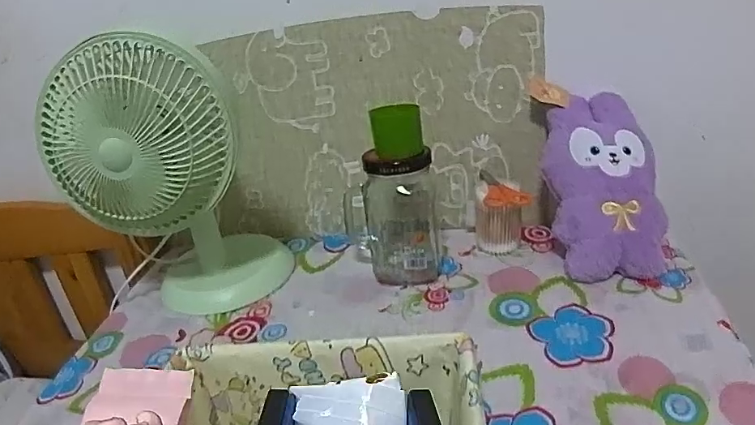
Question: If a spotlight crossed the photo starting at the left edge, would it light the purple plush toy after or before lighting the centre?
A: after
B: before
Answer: A

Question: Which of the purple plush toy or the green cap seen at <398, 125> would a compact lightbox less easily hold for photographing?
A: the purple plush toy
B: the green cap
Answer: A

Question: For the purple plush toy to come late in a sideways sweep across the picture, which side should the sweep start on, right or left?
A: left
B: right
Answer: A

